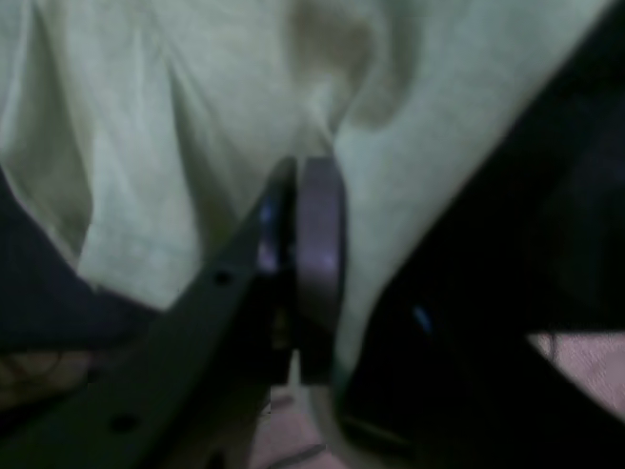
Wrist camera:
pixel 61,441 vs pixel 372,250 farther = Pixel 372,250
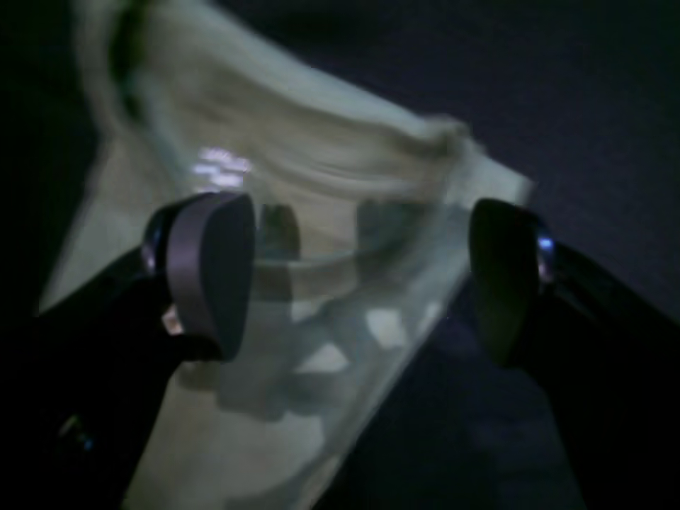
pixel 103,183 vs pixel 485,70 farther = Pixel 103,183
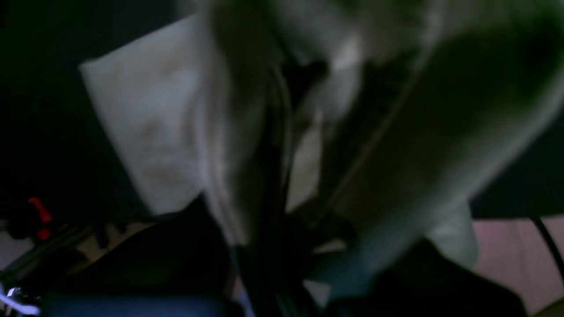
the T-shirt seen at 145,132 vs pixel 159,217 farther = Pixel 159,217
